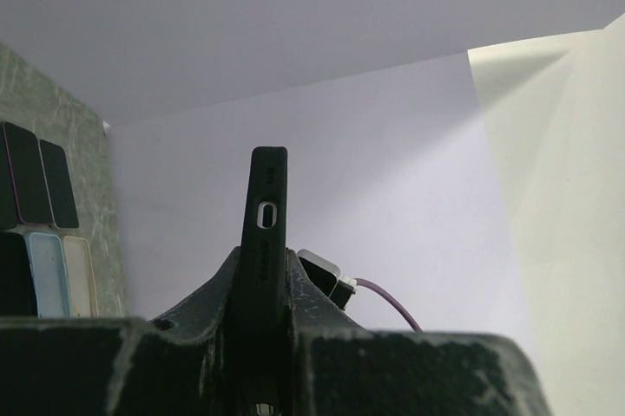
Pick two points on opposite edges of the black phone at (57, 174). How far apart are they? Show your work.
True size: about 14.3 cm
Edge pixels: (52, 144), (67, 228)
Apparent size = sqrt((67 - 52)^2 + (228 - 144)^2) = 85 px
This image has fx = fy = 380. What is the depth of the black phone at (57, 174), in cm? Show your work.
Distance from the camera = focal length * true size / apparent size = 380 * 14.3 / 85 = 63.9 cm
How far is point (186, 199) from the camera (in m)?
0.872
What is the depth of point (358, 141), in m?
0.888
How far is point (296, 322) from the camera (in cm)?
7.6
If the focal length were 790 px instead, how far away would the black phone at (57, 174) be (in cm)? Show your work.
Distance from the camera = focal length * true size / apparent size = 790 * 14.3 / 85 = 132.9 cm
